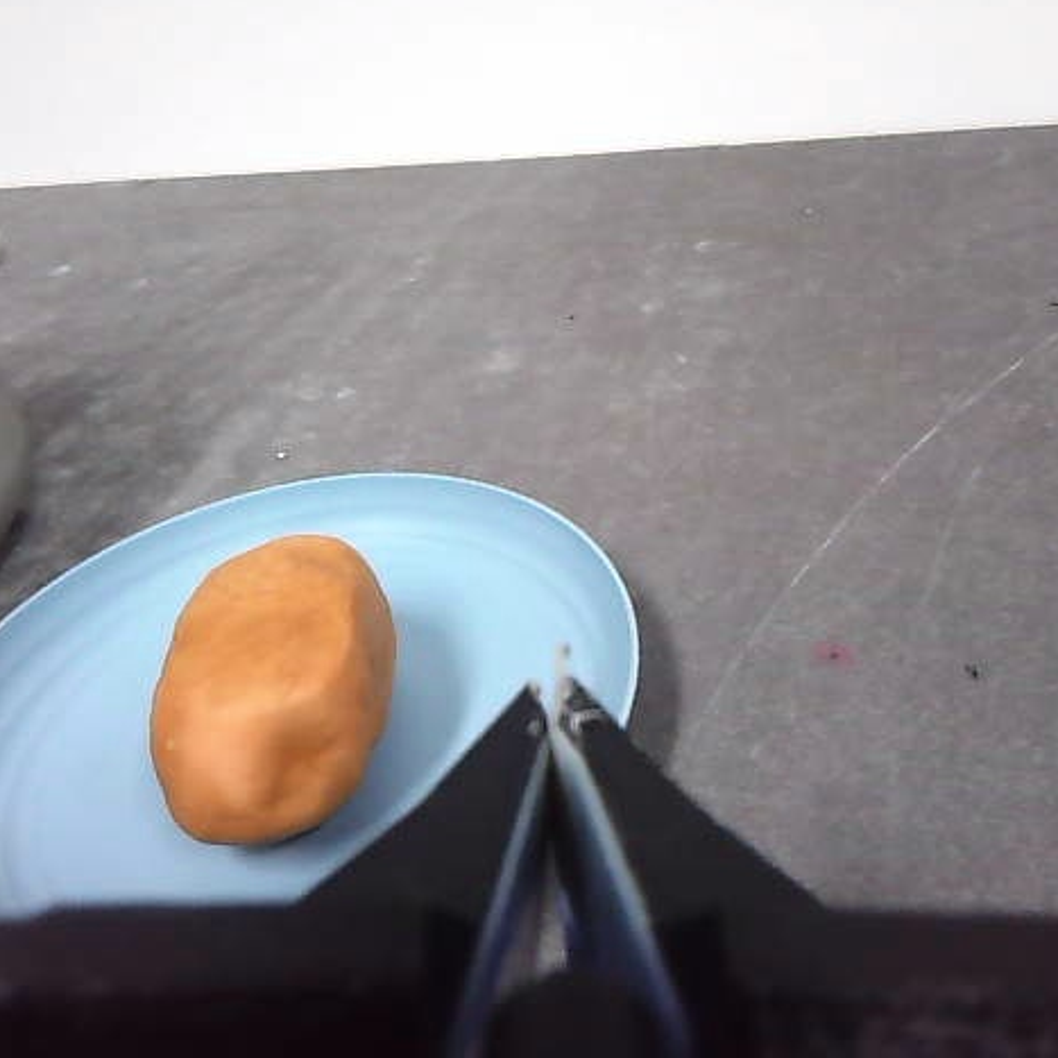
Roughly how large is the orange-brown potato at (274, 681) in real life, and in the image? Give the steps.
Actual size ≈ 8.0 cm
Endpoints: (252, 840), (295, 538)
Size in pixels = √((295 - 252)² + (840 - 538)²) = 305 px
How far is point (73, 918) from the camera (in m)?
0.056
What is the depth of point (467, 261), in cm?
60.4
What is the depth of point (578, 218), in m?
0.641
